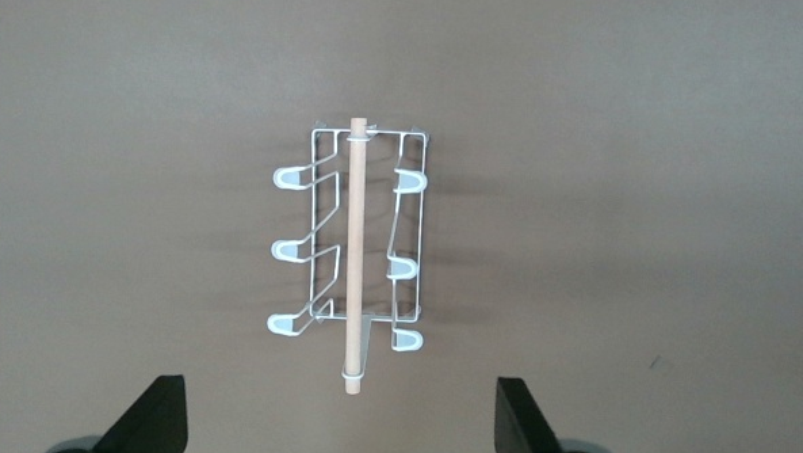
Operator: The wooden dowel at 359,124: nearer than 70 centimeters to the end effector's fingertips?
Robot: yes
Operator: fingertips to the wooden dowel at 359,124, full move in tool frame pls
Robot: 0.2 centimeters left; 11.0 centimeters up; 28.7 centimeters forward
